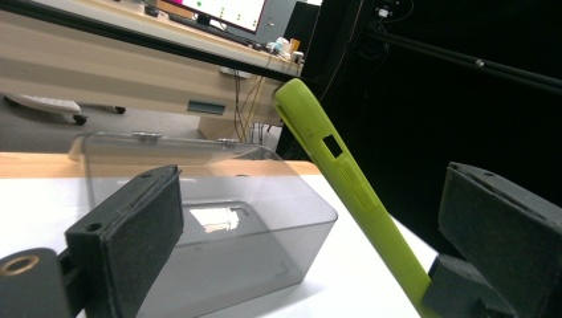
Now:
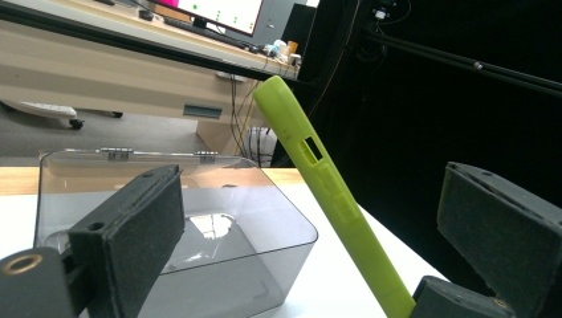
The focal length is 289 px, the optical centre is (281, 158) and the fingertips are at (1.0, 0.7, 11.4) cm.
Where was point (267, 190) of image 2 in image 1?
[283, 179]
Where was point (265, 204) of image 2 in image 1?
[282, 191]
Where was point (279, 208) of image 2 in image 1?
[297, 194]
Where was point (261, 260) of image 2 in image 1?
[280, 242]
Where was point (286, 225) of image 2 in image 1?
[305, 209]
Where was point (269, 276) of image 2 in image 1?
[288, 257]
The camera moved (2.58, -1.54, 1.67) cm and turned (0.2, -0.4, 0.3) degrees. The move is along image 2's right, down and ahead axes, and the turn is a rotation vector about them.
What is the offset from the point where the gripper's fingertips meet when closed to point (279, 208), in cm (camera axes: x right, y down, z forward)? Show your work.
In image 1: (297, 194)
Lens distortion: small
With the camera's turn undone = (297, 194) rotated by (-0.2, 0.4, -0.3) degrees = (299, 195)
Shift in x = 299 − 279 = 20 px
Pixels from centre = 299 − 281 = 18 px
Depth = (focal length × move right − pixels from centre × move ahead) / shift = (289 × 2.58 − 18 × 1.67) / 20 = (745.62 − 30.06) / 20 = 715.56 / 20 = 35.8 cm
Right of the camera = (x − centre x) × depth / focal length = (279 − 281) × 35.8 / 289 = -0.2 cm
Down from the camera = (y − centre y) × depth / focal length = (208 − 158) × 35.8 / 289 = 6.2 cm
From the fingertips = (right, down, depth) − fingertips = (-0.2, 6.2, 35.8) − (1.0, 0.7, 11.4) = (-1.2, 5.5, 24.4) cm
Would closing now pinch that exact spot? no
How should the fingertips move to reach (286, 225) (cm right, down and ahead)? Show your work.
In image 1: (305, 209)
Lens distortion: small
With the camera's turn undone = (305, 209) rotated by (-0.2, 0.4, -0.3) degrees = (307, 210)
Shift in x = 307 − 286 = 21 px
Pixels from centre = 307 − 281 = 26 px
Depth = (focal length × move right − pixels from centre × move ahead) / shift = (289 × 2.58 − 26 × 1.67) / 21 = (745.62 − 43.42) / 21 = 702.2 / 21 = 33.4 cm
Right of the camera = (x − centre x) × depth / focal length = (286 − 281) × 33.4 / 289 = 0.6 cm
Down from the camera = (y − centre y) × depth / focal length = (225 − 158) × 33.4 / 289 = 7.7 cm
From the fingertips = (right, down, depth) − fingertips = (0.6, 7.7, 33.4) − (1.0, 0.7, 11.4) = (-0.4, 7.0, 22.0) cm
Would closing now pinch that exact spot? no
